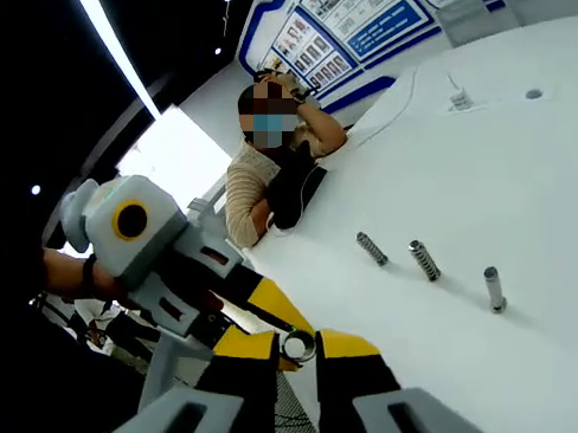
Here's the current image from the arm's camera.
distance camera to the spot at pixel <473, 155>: 29.9 cm
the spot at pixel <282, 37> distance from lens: 288.5 cm
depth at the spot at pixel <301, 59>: 307.4 cm
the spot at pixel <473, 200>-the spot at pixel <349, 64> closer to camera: the spot at pixel <473, 200>
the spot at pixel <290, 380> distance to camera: 27.0 cm
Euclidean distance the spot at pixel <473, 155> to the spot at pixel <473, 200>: 10.1 cm
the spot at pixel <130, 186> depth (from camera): 13.7 cm
